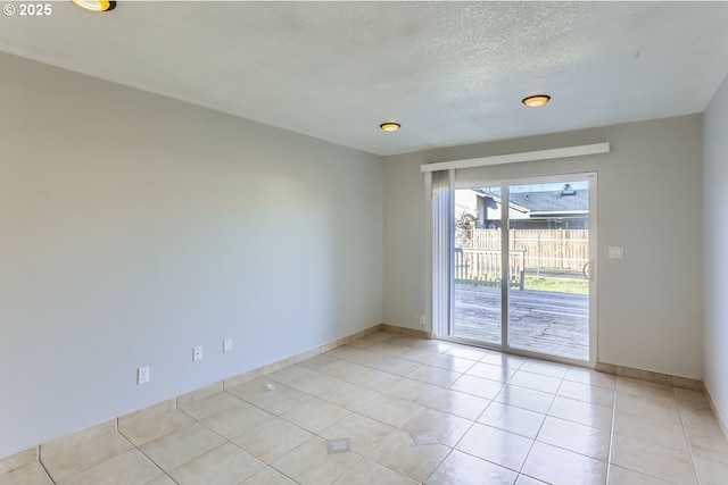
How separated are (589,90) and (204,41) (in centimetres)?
259

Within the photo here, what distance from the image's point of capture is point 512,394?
316 cm

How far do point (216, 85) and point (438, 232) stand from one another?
9.90 feet

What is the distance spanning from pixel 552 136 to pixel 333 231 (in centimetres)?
257

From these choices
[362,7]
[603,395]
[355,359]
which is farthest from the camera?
[355,359]

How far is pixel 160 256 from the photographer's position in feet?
9.23

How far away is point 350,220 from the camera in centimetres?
463

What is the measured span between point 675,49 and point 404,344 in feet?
11.9

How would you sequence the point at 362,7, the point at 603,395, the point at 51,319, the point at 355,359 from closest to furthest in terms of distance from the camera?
the point at 362,7 < the point at 51,319 < the point at 603,395 < the point at 355,359

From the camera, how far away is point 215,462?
2234 millimetres

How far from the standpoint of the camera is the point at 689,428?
2.59 meters

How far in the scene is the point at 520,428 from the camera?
8.57 ft

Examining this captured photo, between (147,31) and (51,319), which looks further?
(51,319)

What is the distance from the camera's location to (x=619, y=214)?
3.56 m

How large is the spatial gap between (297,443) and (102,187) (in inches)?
84.8

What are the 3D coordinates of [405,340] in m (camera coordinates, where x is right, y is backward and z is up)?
(0.53, -4.74, -1.25)

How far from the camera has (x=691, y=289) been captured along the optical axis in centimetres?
325

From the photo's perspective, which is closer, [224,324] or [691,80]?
[691,80]

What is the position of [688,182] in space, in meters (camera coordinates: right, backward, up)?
(2.84, -3.24, 0.53)

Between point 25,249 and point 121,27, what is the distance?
1413mm

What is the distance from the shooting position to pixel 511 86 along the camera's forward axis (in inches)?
104

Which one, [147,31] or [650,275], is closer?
[147,31]

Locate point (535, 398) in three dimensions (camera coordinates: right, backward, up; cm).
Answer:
(143, -309, -130)
